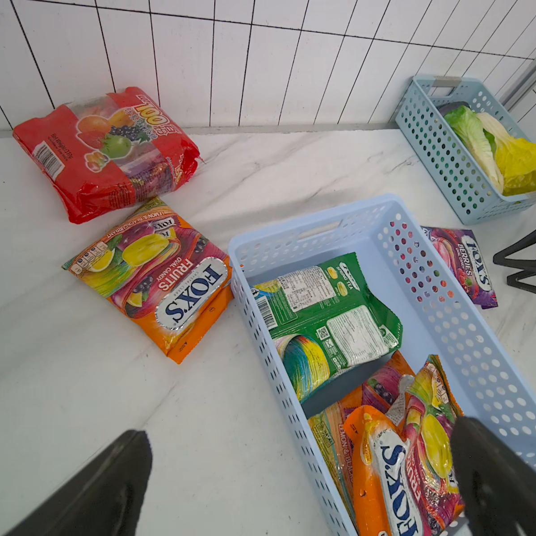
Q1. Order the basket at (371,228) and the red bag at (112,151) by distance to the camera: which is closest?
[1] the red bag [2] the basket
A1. 1

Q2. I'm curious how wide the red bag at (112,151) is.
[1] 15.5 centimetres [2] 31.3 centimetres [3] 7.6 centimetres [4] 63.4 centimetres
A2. 1

